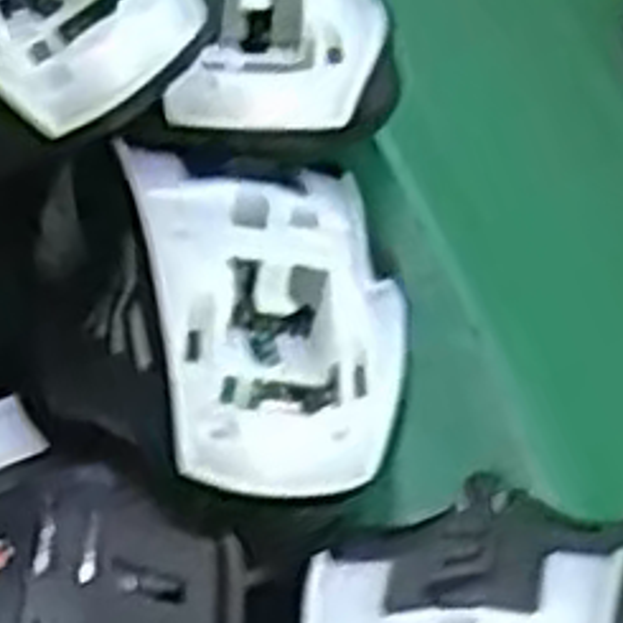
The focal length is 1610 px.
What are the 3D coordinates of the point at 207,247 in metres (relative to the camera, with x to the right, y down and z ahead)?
(-0.020, -0.012, 0.305)

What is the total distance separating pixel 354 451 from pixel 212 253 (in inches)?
1.80

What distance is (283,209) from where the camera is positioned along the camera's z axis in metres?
0.318

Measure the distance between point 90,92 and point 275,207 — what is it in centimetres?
5.2

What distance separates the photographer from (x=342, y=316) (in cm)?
31.1

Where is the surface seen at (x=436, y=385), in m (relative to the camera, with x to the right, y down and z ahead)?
(0.028, 0.017, 0.371)

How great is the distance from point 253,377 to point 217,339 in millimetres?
12

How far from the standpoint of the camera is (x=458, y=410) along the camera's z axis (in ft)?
1.220

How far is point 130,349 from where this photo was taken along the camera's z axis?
295 mm

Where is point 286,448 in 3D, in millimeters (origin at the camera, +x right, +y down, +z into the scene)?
(-5, 25, 293)

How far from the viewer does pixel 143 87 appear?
0.283 metres

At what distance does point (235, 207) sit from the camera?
315mm

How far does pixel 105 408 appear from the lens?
293 mm

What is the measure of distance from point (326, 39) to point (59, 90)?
77 mm

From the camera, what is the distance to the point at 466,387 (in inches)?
14.67

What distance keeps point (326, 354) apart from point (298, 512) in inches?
1.23

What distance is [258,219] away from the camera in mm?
316
